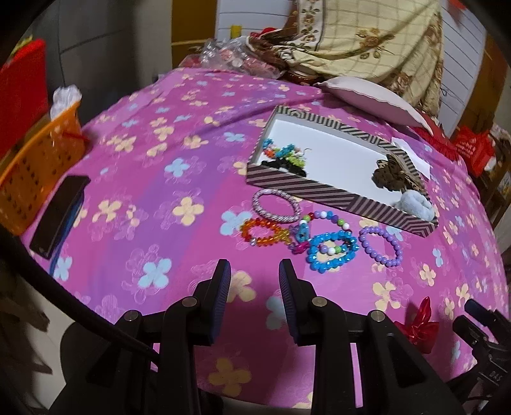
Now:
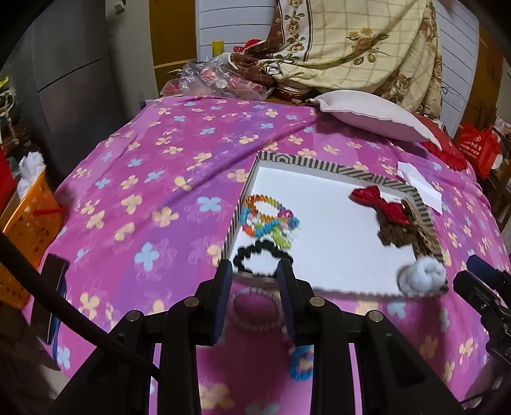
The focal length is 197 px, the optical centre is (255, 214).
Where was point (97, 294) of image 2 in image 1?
[119, 199]
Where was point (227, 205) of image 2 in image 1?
[250, 138]
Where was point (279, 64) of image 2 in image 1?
[293, 51]
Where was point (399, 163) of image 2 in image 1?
[393, 138]
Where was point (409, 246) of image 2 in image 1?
[399, 191]
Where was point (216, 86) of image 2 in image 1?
[232, 65]
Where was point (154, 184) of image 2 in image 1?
[184, 121]
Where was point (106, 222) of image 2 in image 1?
[135, 146]
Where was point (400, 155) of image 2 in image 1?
[395, 134]
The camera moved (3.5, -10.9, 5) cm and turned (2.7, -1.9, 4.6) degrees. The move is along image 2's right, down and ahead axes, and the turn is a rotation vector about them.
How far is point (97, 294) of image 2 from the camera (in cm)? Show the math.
Match in image 1: (119, 199)
Lens distortion: too large to triangulate
Depth ≈ 19.2 cm
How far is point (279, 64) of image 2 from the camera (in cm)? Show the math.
Match in image 1: (293, 51)
Lens distortion: too large to triangulate
Depth ≈ 66.0 cm
